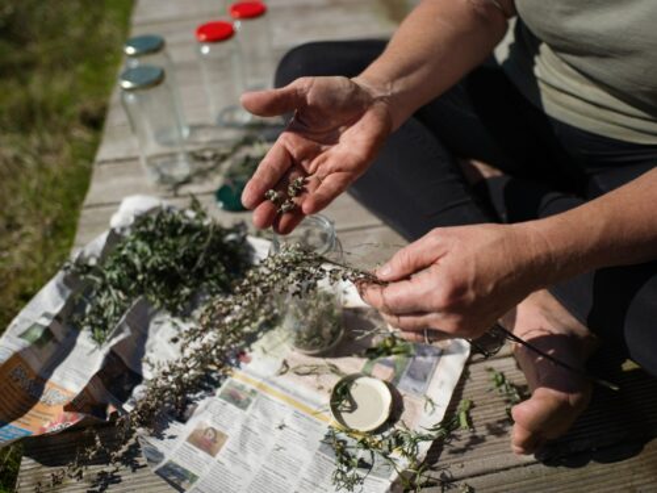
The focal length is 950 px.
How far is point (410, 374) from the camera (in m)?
1.003
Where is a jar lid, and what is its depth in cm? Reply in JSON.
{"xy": [362, 402], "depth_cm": 97.1}
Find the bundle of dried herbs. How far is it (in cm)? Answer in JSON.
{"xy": [160, 267], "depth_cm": 107.6}
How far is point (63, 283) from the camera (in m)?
1.092
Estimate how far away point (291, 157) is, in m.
0.966
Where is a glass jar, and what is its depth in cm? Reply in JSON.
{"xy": [154, 124], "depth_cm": 137.0}
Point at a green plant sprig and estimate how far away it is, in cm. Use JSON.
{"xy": [506, 389], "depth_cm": 98.7}
